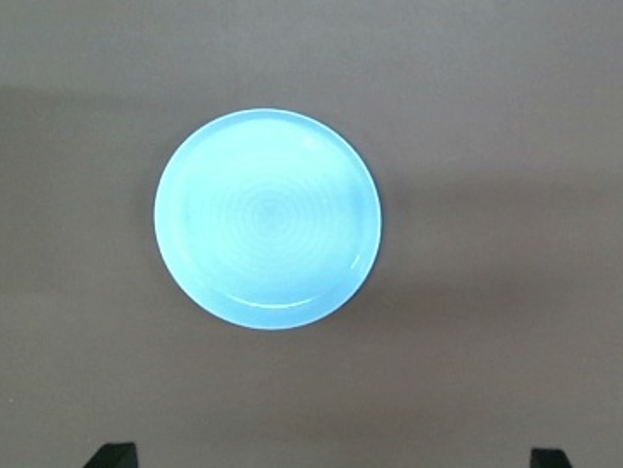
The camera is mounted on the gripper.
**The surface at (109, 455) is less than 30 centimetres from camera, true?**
yes

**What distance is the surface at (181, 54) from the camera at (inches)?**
21.6 inches

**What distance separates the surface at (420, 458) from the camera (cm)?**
61.1 centimetres

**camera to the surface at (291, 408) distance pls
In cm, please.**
61.2 centimetres

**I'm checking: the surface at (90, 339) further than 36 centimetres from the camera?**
yes

